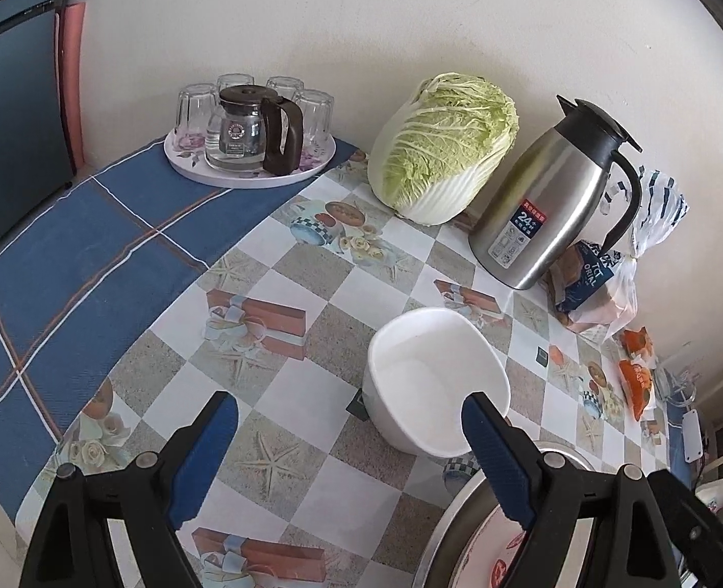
Looking at the napa cabbage located at (444,146) and the metal basin located at (431,563), what sits nearer the lens is the metal basin.
Looking at pixel (304,310) and pixel (276,188), what sits nearer the lens is pixel (304,310).
Looking at pixel (343,104) and the steel thermos jug located at (548,190), what sits nearer the lens is the steel thermos jug located at (548,190).
Looking at pixel (232,169) and the white squarish bowl located at (439,376), what sits nearer the lens is the white squarish bowl located at (439,376).
The direct distance between the metal basin located at (431,563) and the white squarish bowl located at (439,376) works out to 17cm.
In the real scene, pixel (529,424) and the steel thermos jug located at (548,190) are separated by 27cm, point to point.
